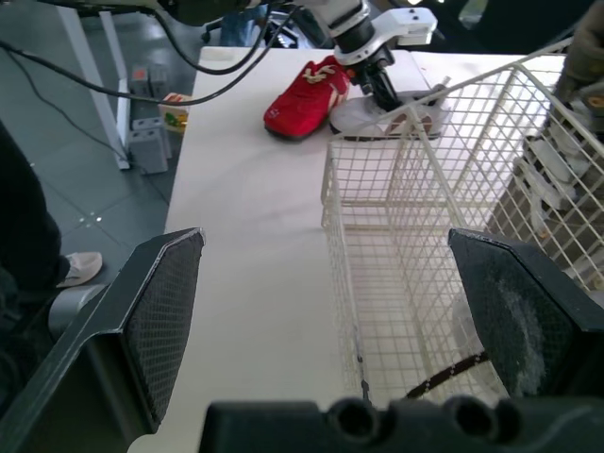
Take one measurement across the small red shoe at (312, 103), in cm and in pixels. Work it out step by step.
Actual span ≈ 6.6 cm
Endpoints: (292, 85), (326, 117)
Span in pixels = sqrt((326 - 292)^2 + (117 - 85)^2) = 47 px
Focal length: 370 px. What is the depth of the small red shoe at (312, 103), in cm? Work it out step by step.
Distance = focal length * actual span / span in pixels = 370 * 6.6 / 47 = 52.0 cm
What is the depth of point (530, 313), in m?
0.068
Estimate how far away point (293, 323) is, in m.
0.323
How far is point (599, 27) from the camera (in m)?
0.203
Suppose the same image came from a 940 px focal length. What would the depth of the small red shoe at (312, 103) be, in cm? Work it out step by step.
Distance = focal length * actual span / span in pixels = 940 * 6.6 / 47 = 132.0 cm
